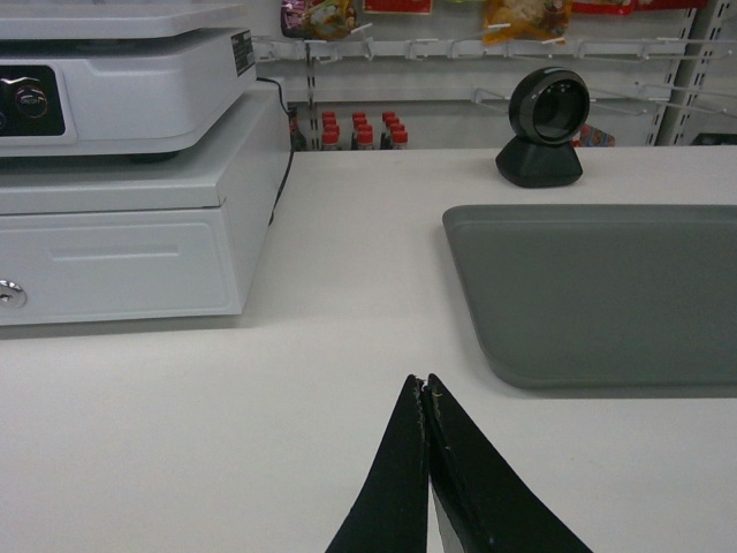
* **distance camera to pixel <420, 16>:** 106.5 cm.
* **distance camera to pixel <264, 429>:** 26.4 cm.
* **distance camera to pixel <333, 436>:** 25.9 cm.
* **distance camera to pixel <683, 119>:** 123.3 cm.
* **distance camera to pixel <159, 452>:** 25.0 cm.
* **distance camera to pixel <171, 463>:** 24.3 cm.
